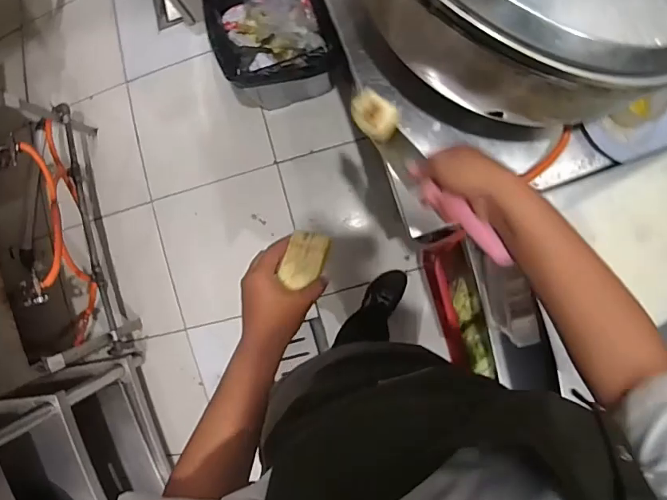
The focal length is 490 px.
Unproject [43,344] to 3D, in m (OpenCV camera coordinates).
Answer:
(-0.924, 0.328, 1.371)

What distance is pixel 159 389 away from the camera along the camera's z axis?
1414 mm

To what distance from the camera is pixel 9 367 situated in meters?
0.764

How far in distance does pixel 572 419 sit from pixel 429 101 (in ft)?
2.078

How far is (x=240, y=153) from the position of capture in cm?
139.6

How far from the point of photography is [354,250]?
134.2 cm

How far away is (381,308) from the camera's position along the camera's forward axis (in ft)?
4.415

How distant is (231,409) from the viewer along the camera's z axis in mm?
447

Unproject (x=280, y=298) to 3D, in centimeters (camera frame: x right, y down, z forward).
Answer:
(-5.3, 4.9, 49.3)

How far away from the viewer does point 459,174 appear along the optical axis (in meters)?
0.436

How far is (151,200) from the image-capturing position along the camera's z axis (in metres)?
1.401

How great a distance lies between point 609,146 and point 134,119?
4.243 feet

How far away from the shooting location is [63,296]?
4.588ft

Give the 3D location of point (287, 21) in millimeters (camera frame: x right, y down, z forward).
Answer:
(-106, -535, 1067)
